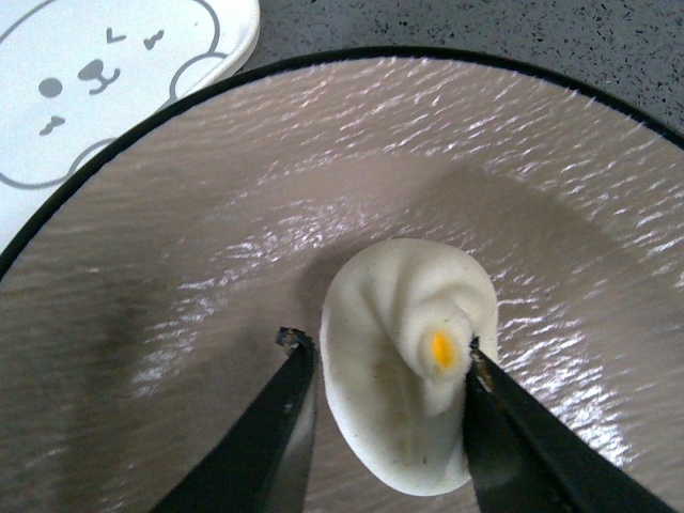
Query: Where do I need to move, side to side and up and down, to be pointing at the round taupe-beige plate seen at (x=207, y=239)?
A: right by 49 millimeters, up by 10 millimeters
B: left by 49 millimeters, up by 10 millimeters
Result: B
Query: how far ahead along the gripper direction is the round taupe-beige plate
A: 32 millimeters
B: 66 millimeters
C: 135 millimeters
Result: A
